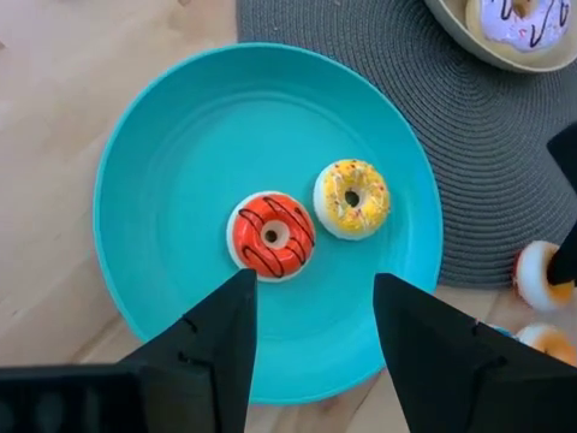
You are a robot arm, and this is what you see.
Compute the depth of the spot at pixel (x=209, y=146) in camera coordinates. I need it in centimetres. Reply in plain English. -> Estimated at 22.5 centimetres.
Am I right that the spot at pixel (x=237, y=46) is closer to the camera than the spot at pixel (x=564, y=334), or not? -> Yep
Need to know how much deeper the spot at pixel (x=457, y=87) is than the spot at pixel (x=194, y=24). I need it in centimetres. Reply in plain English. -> 6.9 centimetres more distance.
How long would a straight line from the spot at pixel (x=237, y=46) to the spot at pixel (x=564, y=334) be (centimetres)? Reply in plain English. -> About 29.6 centimetres.
